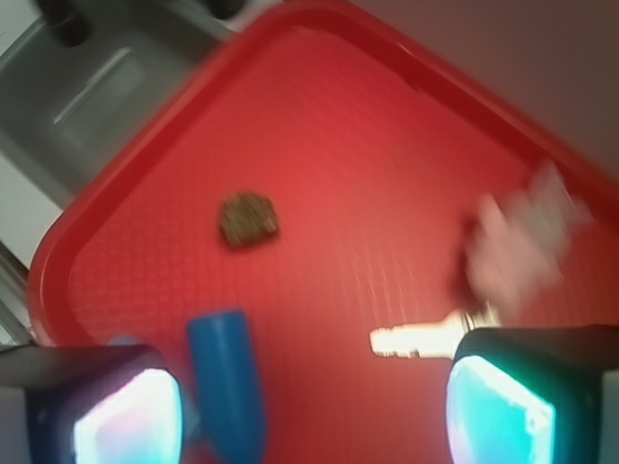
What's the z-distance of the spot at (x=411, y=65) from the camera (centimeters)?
25.6

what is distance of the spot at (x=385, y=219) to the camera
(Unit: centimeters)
23.9

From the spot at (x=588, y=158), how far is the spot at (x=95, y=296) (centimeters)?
34.6

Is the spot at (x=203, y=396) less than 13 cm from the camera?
No

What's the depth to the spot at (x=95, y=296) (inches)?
8.9

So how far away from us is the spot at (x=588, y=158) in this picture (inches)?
9.7

